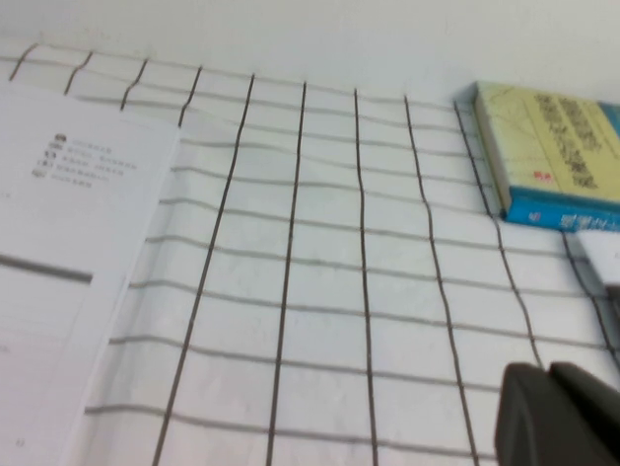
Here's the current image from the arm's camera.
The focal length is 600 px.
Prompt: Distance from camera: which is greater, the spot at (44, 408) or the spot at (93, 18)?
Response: the spot at (93, 18)

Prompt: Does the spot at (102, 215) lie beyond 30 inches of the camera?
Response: no

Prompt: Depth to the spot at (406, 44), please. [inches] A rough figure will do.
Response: 21 inches

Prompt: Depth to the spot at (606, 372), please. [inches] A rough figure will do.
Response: 13 inches

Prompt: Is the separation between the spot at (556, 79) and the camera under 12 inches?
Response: no

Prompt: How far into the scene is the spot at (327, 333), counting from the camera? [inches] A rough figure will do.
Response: 13 inches

